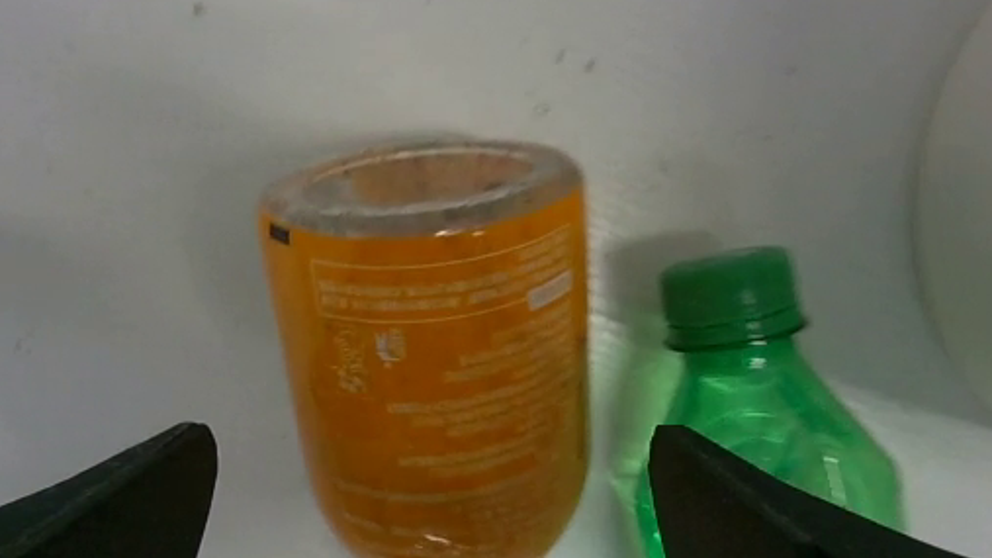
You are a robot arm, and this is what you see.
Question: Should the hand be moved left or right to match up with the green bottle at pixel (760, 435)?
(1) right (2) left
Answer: (1)

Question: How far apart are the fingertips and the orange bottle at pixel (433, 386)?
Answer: 1.9cm

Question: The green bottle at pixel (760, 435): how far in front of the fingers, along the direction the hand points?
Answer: 1.5cm

